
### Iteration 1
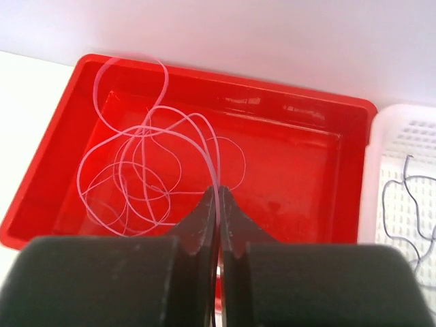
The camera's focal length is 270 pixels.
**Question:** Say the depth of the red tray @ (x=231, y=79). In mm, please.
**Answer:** 380

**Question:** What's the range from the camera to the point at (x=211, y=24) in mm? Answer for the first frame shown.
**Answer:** 315


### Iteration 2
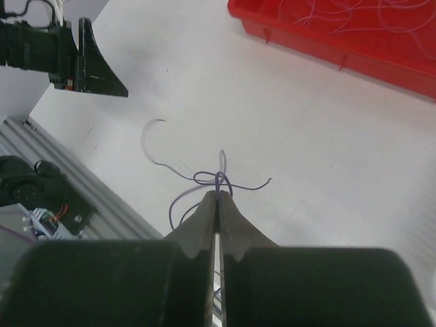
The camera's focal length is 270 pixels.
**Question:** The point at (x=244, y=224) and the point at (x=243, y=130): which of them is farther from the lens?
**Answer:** point at (x=243, y=130)

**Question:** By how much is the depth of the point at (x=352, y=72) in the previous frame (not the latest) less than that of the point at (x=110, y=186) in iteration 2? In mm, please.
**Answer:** 223

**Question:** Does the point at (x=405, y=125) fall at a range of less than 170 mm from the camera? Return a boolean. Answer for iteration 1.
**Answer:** False

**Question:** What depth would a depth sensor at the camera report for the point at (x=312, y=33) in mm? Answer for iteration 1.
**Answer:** 288

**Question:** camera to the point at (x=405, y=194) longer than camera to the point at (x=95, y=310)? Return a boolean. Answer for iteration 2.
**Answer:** True

